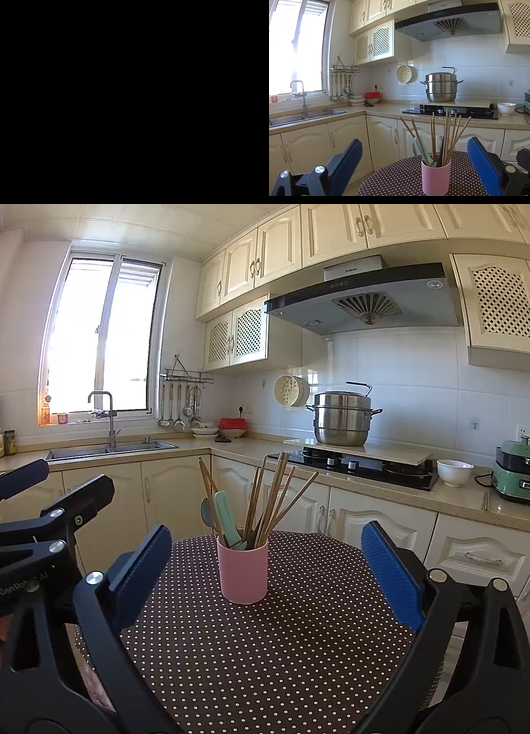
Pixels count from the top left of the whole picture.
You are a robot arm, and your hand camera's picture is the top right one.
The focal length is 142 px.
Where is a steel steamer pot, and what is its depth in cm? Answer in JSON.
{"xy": [441, 87], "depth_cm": 113.4}
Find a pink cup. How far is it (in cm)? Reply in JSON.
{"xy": [436, 178], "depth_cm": 32.7}
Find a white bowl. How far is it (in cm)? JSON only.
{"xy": [506, 108], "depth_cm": 83.9}
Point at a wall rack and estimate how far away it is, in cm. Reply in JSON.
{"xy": [344, 71], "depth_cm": 167.9}
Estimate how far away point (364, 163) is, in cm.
131.6
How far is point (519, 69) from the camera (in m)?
1.044
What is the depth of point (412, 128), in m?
1.075
